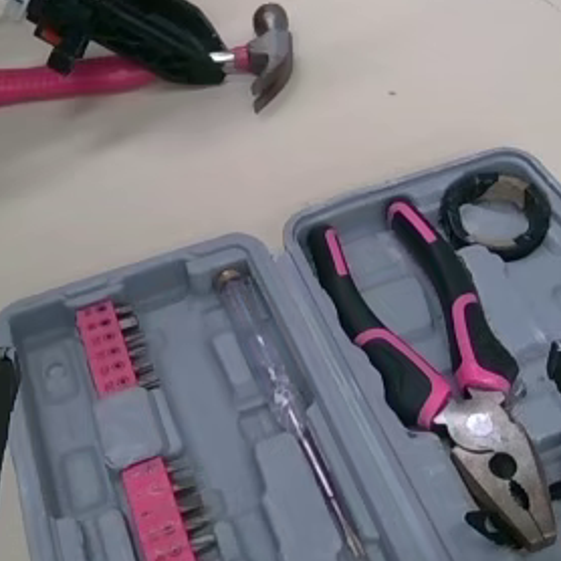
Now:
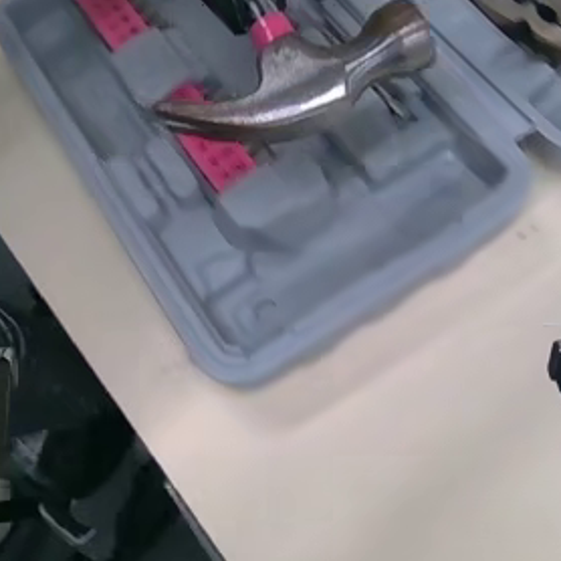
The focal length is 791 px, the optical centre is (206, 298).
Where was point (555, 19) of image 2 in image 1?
[526, 503]
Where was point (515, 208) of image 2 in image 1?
out of view
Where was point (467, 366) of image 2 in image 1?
out of view
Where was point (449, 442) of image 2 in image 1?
out of view
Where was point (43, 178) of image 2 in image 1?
out of view
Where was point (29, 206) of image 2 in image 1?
out of view
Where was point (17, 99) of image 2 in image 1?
out of view
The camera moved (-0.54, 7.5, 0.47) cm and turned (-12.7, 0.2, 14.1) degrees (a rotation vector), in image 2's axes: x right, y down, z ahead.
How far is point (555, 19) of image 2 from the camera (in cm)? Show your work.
In image 1: (526, 503)
Lens distortion: small
With the camera's turn undone = (526, 503) rotated by (12.7, -0.2, -14.1) degrees = (534, 244)
Parallax in y = 244 - 19 = 225 px
Pixels from centre = 244 - 298 = -54 px
Depth = (focal length * move down - pixels from centre * move ahead) / parallax = (791 * 7.5 - (-54) * 0.47) / 225 = (5932.5 - (-25.38)) / 225 = 5957.88 / 225 = 26.5 cm
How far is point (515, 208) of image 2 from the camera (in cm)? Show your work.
In image 1: out of view, so can't triangulate
Depth by eye ~ 23.9 cm
